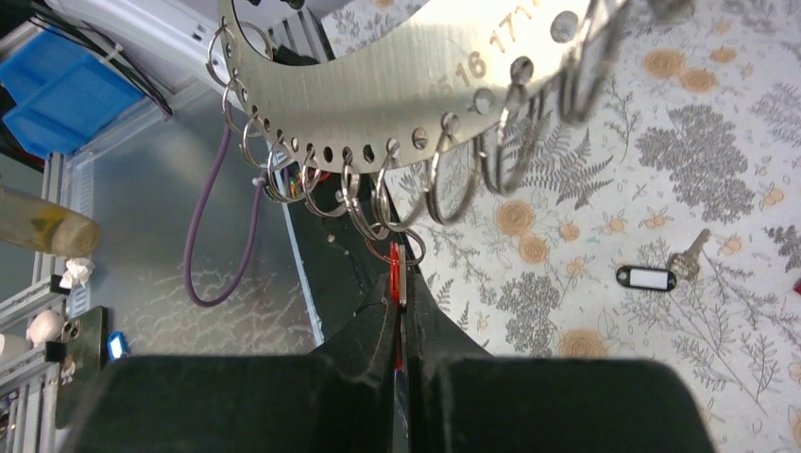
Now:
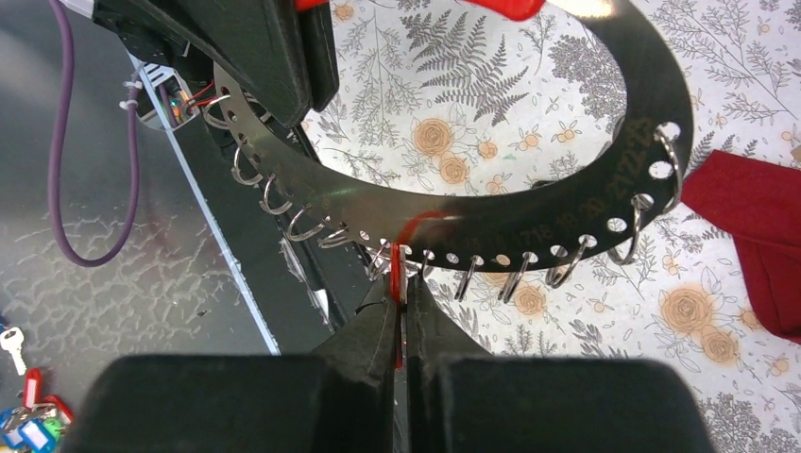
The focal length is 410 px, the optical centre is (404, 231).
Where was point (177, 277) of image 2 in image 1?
[265, 329]
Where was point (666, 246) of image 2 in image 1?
[792, 352]
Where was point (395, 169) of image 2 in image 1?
[475, 246]
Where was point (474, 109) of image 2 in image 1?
[557, 193]
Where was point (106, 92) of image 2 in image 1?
[244, 173]
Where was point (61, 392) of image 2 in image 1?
hidden
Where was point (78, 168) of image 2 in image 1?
[211, 229]
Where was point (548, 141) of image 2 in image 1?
[635, 226]
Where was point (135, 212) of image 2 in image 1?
[245, 267]
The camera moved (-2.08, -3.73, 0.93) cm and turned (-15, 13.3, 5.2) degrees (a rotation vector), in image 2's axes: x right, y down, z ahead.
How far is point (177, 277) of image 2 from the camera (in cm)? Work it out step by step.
Same point in image 1: (265, 329)
Lens distortion: small
Corrected for the turn = (265, 329) rotated by (15, -13.3, -5.2) degrees = (160, 242)
Disparity in y = 242 − 277 = -35 px
Pixels from centre = 242 − 231 = 11 px
Depth = (focal length × move down − pixels from centre × move ahead) ÷ disparity = (410 × (-3.73) − 11 × 0.93) ÷ (-35) = (-1529.3 − 10.23) ÷ (-35) = -1539.53 ÷ (-35) = 44.0 cm
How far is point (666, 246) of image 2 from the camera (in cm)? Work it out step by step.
Same point in image 1: (792, 352)
Lens distortion: small
Corrected for the turn = (792, 352) rotated by (15, -13.3, -5.2) degrees = (637, 206)
Disparity in y = 206 − 246 = -40 px
Pixels from centre = 206 − 231 = -25 px
Depth = (focal length × move down − pixels from centre × move ahead) ÷ disparity = (410 × (-3.73) − (-25) × 0.93) ÷ (-40) = (-1529.3 − (-23.25)) ÷ (-40) = -1506.05 ÷ (-40) = 37.7 cm
